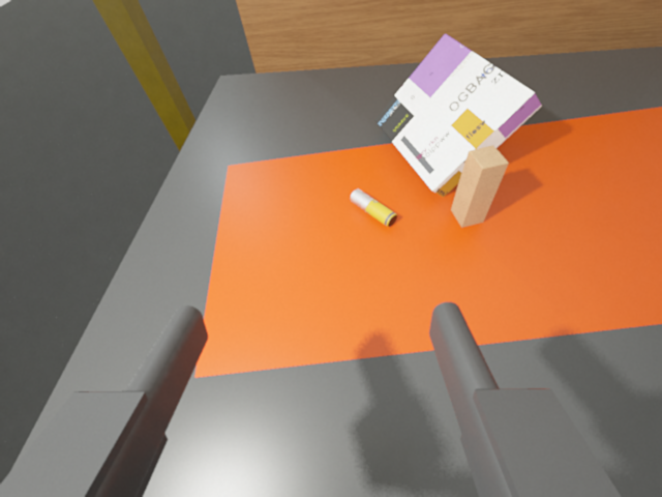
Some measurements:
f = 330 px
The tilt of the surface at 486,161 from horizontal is 1 deg.
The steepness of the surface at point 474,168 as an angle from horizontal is 89 deg.
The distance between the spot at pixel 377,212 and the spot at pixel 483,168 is 9.8 cm.
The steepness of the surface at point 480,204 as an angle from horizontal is 90 deg.
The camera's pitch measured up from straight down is 36 deg.
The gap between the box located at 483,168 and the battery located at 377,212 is 5.3 cm.
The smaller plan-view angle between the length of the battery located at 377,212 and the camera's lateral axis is 48 deg.
